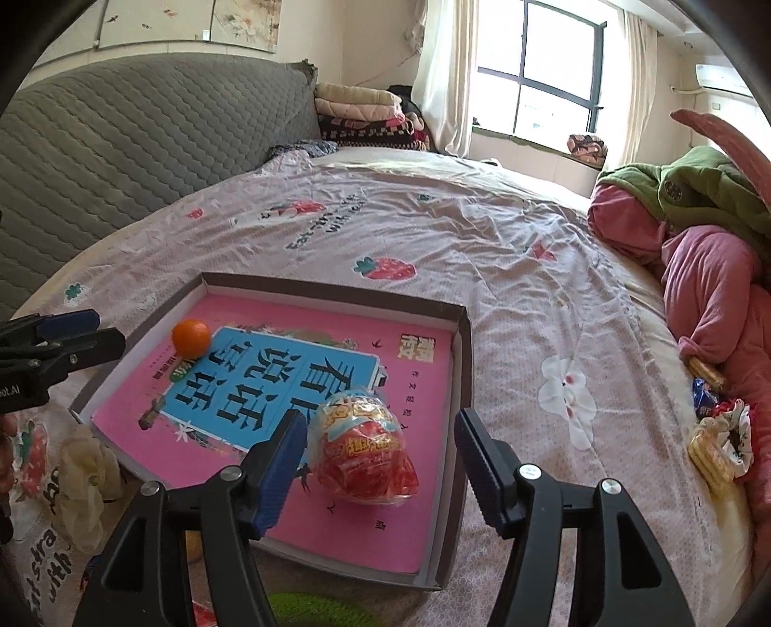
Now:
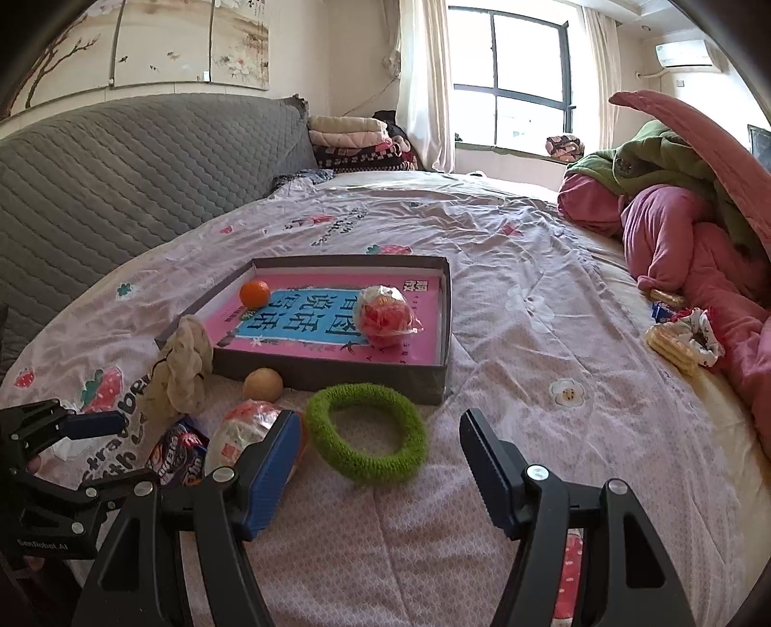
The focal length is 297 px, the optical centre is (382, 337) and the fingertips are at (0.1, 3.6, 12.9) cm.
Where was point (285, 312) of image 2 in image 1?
[225, 378]
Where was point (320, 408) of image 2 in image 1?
out of view
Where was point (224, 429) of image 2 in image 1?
out of view
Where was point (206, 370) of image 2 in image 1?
[112, 496]
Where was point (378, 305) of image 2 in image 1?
[345, 455]
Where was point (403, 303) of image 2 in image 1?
[390, 448]
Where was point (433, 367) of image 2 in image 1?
[424, 588]
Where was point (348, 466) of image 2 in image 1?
out of view
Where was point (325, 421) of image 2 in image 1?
out of view
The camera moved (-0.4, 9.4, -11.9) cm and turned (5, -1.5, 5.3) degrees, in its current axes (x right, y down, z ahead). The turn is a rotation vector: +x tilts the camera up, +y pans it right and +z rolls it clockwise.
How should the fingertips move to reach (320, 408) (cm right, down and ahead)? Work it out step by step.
Match in image 1: out of view, so can't triangulate
Depth by eye ≈ 16.9 cm
Right of the camera ≈ -3.7 cm
Down from the camera ≈ 4.2 cm
From the fingertips = (right, down, depth) - fingertips = (-3.7, 4.2, 16.9) - (0.1, 3.6, 12.9) = (-3.8, 0.6, 4.0) cm
If I closed now, would that point be between the fingertips? no
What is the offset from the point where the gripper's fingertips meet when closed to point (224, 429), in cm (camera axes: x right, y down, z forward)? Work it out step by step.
Match in image 1: out of view, so can't triangulate
Depth by eye ≈ 14.3 cm
Right of the camera ≈ -8.8 cm
Down from the camera ≈ 5.1 cm
From the fingertips = (right, down, depth) - fingertips = (-8.8, 5.1, 14.3) - (0.1, 3.6, 12.9) = (-8.9, 1.5, 1.4) cm
If I closed now, would that point be between the fingertips? no
